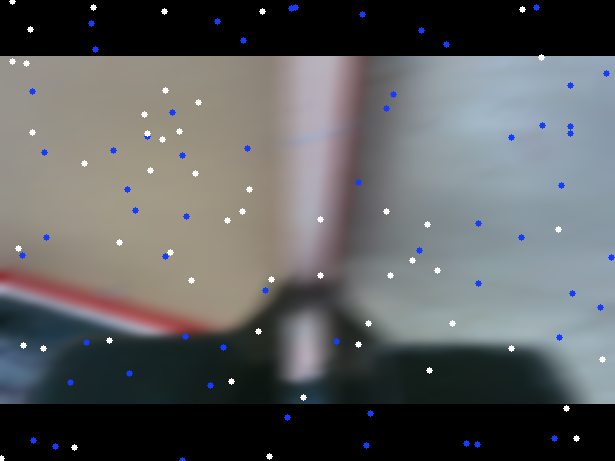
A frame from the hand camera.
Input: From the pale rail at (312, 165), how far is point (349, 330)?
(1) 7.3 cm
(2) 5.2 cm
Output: 2
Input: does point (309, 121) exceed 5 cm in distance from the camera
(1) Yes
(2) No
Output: 1
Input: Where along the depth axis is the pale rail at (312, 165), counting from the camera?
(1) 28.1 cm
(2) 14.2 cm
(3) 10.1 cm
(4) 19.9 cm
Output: 3
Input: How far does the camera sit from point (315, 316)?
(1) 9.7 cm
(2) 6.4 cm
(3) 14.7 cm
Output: 1
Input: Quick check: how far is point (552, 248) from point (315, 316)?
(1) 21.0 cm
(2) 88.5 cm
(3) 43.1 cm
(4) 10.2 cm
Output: 4
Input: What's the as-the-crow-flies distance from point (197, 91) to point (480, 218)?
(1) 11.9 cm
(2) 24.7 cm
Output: 1
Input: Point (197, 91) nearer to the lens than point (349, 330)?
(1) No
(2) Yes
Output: 1
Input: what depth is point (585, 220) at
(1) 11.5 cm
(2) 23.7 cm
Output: 1
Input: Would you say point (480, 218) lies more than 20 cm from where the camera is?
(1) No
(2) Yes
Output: 1
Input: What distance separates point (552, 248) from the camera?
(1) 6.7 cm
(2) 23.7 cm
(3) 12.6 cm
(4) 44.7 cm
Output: 3
